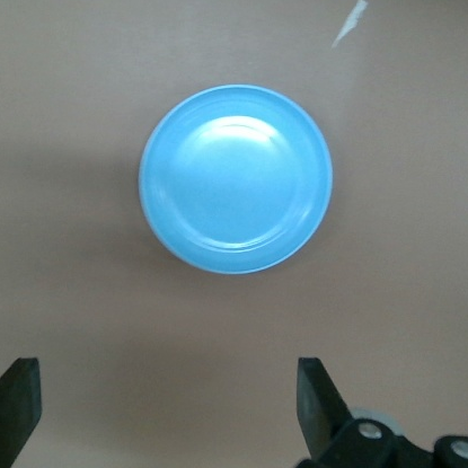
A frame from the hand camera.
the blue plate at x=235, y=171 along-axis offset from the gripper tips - 31.1 cm
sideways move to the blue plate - 5.0 cm right
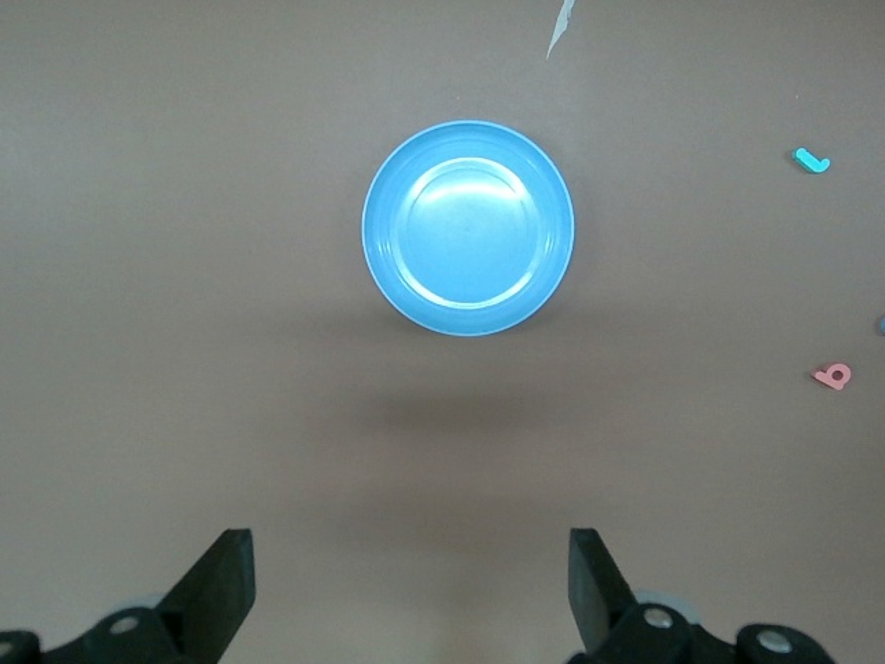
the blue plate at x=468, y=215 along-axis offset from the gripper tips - 36.4 cm
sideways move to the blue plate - 3.0 cm right
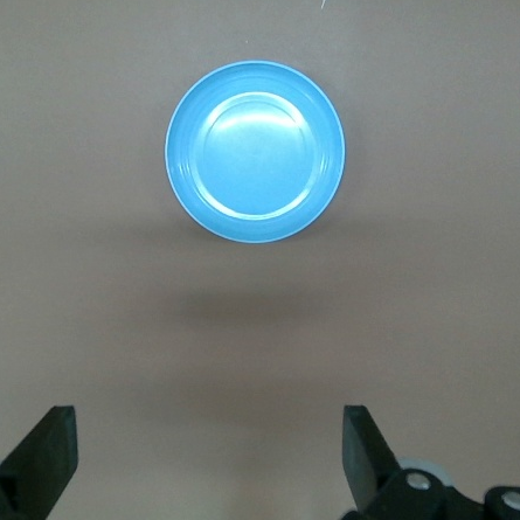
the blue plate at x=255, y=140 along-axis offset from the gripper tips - 36.3 cm
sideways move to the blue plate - 2.7 cm right
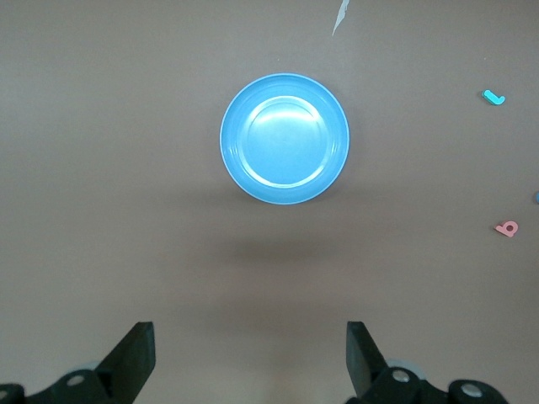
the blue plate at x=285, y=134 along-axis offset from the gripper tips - 36.4 cm
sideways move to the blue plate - 3.0 cm right
